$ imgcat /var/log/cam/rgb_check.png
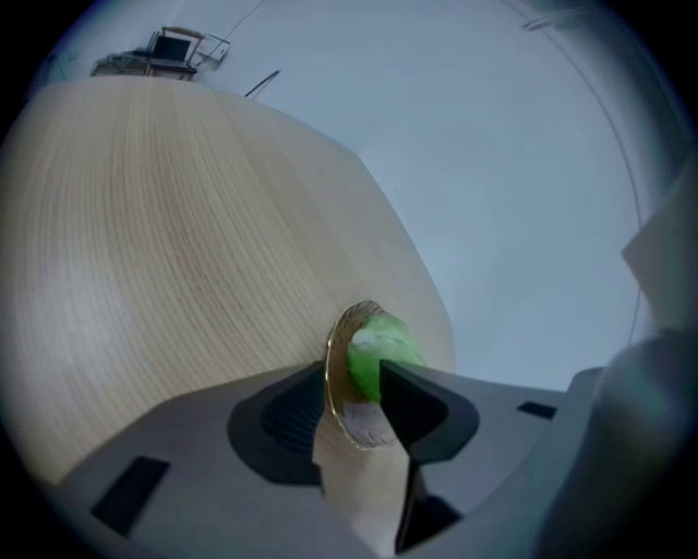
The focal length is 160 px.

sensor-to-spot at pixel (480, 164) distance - 0.474 m
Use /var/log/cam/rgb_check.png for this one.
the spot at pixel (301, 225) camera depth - 0.192 m
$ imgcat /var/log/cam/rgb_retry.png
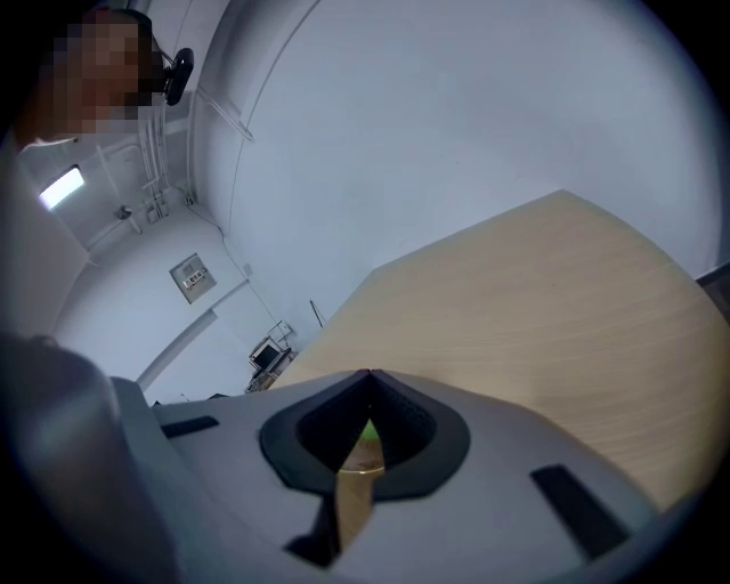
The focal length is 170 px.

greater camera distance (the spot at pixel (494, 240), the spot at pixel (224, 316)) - The spot at pixel (224, 316)
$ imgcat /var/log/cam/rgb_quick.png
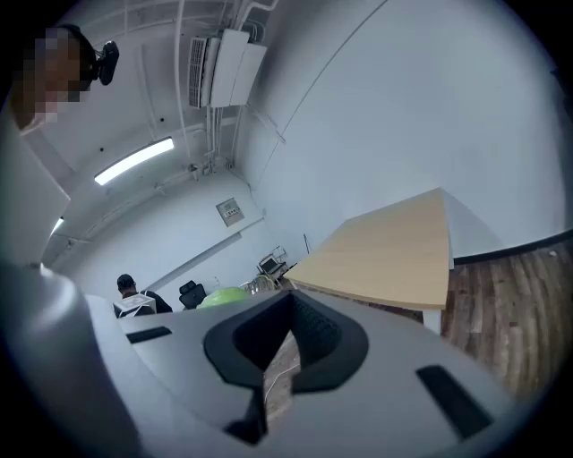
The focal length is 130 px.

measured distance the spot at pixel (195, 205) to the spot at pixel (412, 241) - 3.154 m
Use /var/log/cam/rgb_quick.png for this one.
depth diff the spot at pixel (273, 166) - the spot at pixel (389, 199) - 0.937 m
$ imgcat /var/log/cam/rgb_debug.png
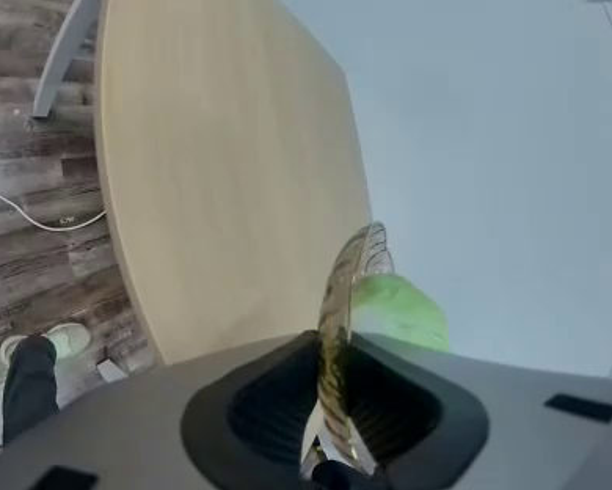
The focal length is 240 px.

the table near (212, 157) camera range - 0.266 m
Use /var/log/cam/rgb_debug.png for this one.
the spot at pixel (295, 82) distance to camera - 0.469 m
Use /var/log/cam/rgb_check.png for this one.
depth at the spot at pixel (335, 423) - 0.125 m
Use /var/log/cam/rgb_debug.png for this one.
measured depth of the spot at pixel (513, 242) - 0.790 m
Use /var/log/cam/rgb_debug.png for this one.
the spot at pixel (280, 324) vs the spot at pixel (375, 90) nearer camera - The spot at pixel (280, 324)
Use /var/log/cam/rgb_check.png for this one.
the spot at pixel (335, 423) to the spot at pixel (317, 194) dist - 0.306 m
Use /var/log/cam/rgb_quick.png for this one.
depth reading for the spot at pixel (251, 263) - 2.736 m
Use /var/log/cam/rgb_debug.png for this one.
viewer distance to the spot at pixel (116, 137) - 0.163 m
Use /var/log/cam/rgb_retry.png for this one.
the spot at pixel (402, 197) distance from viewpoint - 0.683 m
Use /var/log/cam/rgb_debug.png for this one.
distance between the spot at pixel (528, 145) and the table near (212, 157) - 1.083 m
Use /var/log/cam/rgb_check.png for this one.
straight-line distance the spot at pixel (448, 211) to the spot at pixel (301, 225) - 0.674 m
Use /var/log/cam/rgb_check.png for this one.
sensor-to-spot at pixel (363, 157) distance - 0.661 m
